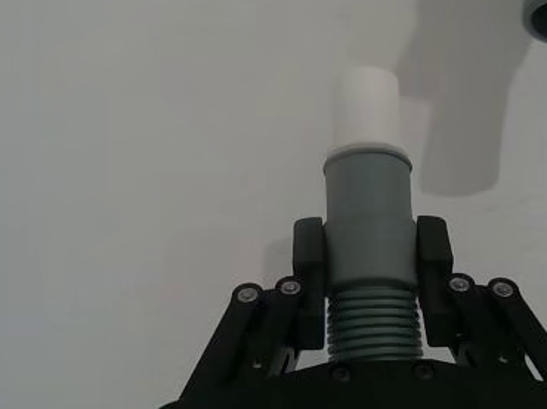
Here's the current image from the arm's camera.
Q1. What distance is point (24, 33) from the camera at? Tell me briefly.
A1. Roughly 0.368 m.

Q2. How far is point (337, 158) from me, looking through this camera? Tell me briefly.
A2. Its depth is about 0.162 m.

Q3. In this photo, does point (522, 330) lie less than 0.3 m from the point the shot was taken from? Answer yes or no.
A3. Yes

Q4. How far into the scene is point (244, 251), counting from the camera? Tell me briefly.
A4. The camera is 0.272 m from point (244, 251).

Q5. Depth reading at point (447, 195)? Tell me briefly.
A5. The camera is 0.249 m from point (447, 195).

